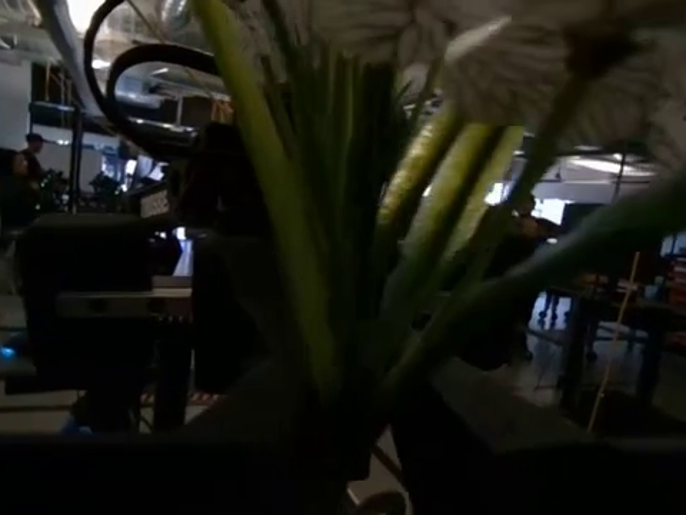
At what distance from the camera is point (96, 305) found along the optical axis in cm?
16.6

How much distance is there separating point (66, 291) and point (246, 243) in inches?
2.75

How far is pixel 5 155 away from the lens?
5174 millimetres

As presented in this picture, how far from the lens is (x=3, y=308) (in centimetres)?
122.5

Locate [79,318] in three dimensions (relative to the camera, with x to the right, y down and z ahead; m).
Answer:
(-0.100, 0.023, 0.168)

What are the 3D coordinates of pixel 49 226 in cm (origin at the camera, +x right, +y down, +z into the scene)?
(-10.4, -1.1, 15.6)

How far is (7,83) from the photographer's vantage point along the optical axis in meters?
5.122

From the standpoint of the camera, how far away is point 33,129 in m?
5.180

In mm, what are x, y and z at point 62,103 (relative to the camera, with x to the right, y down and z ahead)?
(-3333, -1825, 5233)

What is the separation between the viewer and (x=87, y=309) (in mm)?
166

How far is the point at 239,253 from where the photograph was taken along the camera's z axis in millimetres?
159

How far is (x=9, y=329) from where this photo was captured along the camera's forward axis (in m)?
1.047

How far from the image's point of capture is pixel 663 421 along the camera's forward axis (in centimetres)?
206.2
